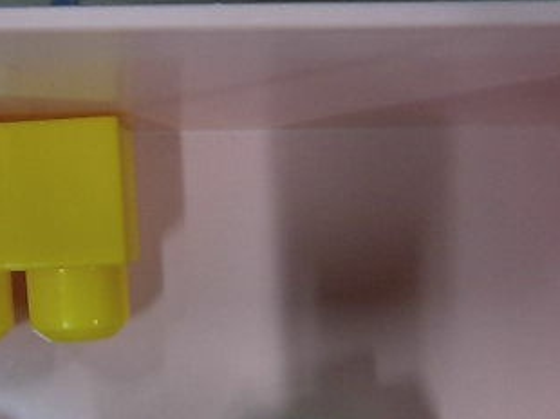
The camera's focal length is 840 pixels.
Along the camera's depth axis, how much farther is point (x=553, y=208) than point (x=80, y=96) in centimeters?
5.4 cm
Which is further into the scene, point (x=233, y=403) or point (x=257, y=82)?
point (x=233, y=403)
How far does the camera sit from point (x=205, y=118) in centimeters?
23.1 cm
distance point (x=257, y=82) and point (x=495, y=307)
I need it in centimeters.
11.0 cm
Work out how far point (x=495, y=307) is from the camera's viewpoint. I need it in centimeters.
25.1 cm
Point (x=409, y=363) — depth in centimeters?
25.0 cm
